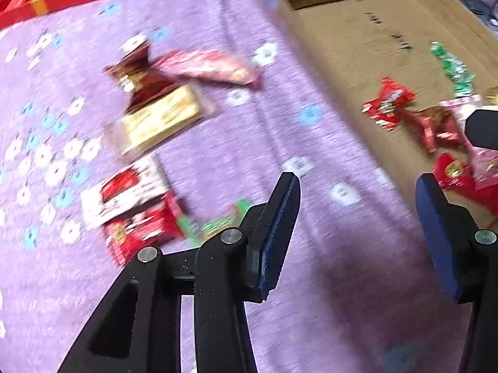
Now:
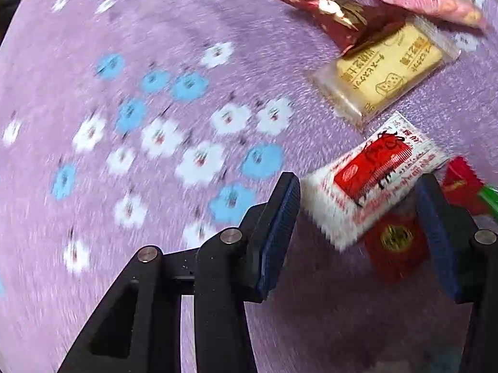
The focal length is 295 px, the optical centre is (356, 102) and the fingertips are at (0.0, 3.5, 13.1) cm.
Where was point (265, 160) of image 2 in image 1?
[81, 175]
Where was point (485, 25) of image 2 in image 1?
[265, 80]
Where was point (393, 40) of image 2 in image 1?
[164, 99]
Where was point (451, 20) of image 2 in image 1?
[220, 80]
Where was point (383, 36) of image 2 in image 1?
[159, 96]
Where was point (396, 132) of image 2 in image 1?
[137, 168]
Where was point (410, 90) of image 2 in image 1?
[168, 137]
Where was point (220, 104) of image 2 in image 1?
[70, 139]
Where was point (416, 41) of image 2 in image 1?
[180, 100]
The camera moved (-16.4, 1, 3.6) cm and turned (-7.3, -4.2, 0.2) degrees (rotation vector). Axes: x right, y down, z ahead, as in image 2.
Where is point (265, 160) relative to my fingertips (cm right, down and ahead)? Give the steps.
In image 1: (81, 175)
Lens distortion: too large to triangulate
Estimated depth ≈ 13.9 cm
Right of the camera ≈ -4.5 cm
Down from the camera ≈ 2.9 cm
Offset = (right, down, depth) − fingertips = (-4.5, 2.9, 13.9) − (0.0, 3.5, 13.1) = (-4.5, -0.6, 0.8) cm
Between the fingers? maybe
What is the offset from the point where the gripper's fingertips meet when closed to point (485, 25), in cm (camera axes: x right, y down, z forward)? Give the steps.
In image 1: (265, 80)
Lens distortion: too large to triangulate
Estimated depth ≈ 19.9 cm
Right of the camera ≈ 9.5 cm
Down from the camera ≈ -5.7 cm
Offset = (right, down, depth) − fingertips = (9.5, -5.7, 19.9) − (0.0, 3.5, 13.1) = (9.5, -9.2, 6.8) cm
Between the fingers? no
